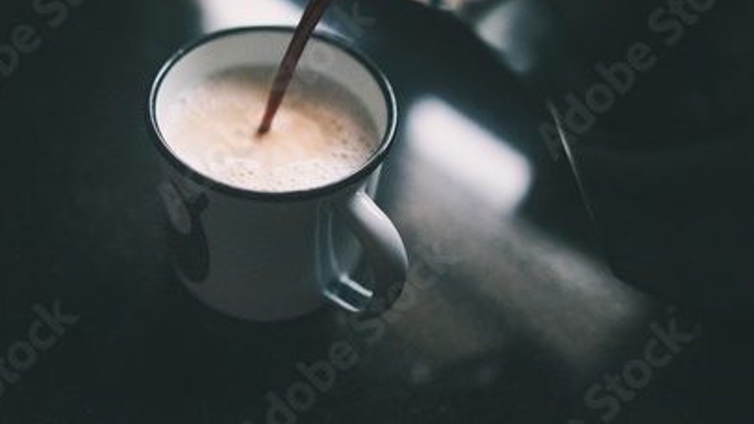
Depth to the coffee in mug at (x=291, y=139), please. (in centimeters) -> 45.9
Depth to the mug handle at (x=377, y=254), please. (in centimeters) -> 40.8
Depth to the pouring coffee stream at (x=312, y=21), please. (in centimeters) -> 41.9
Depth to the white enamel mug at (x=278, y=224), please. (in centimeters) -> 40.6
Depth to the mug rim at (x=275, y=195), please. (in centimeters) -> 39.4
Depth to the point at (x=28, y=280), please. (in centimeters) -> 46.4
